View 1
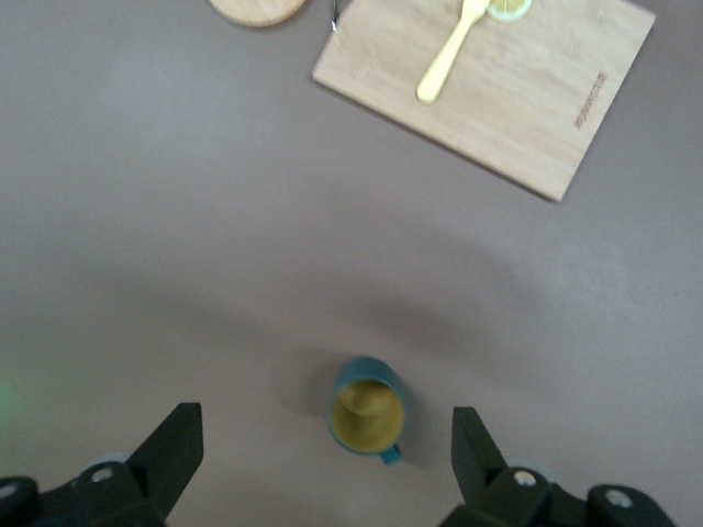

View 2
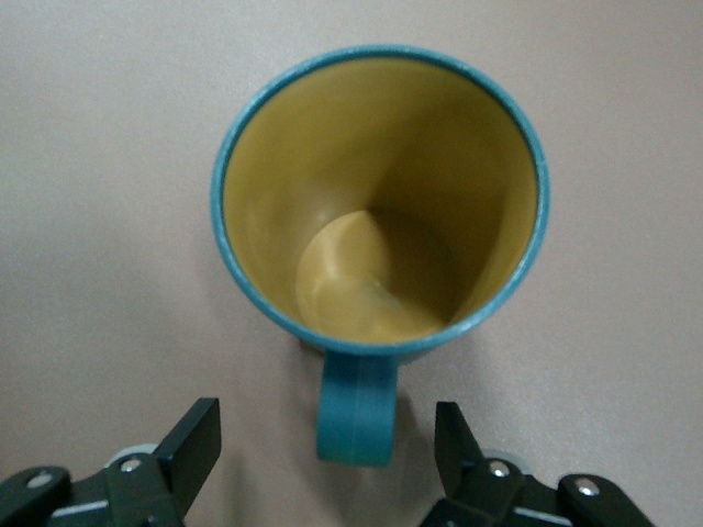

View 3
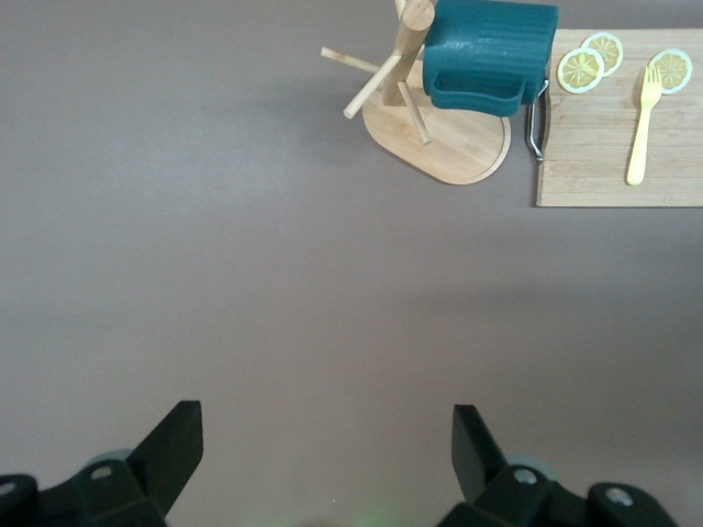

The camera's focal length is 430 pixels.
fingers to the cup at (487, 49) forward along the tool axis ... 18.8 cm
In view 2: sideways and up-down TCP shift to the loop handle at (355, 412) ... right 1.1 cm, up 3.5 cm
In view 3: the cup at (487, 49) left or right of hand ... right
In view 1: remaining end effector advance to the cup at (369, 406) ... 35.1 cm
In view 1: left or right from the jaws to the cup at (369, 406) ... right
